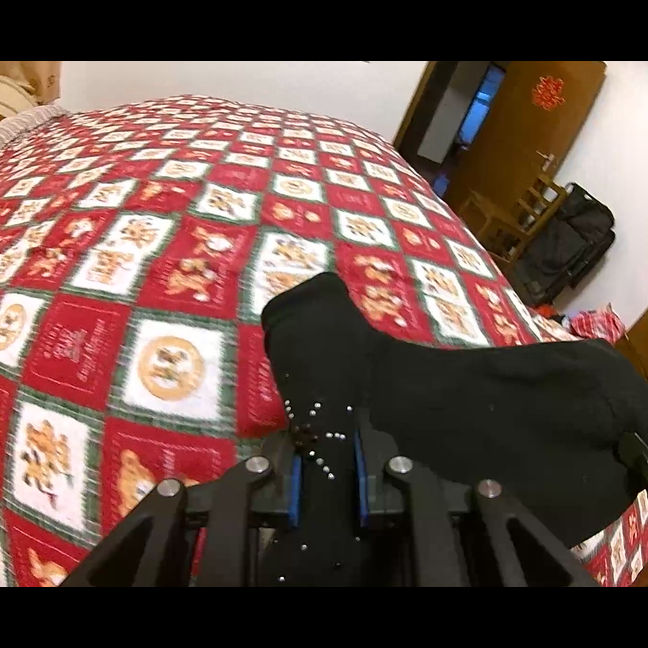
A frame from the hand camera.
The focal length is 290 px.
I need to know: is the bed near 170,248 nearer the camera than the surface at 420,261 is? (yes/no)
yes
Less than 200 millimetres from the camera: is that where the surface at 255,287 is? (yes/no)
no
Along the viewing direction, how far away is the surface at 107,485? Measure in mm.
Its depth is about 114 millimetres.
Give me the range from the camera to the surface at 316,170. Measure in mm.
It's roughly 468 millimetres from the lens.
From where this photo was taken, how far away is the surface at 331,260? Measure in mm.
Looks like 296 millimetres.
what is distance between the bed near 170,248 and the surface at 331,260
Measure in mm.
Roughly 164 millimetres.
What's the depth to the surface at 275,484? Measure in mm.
It's about 69 millimetres away.
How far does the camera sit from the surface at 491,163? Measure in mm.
Its depth is about 1685 millimetres.
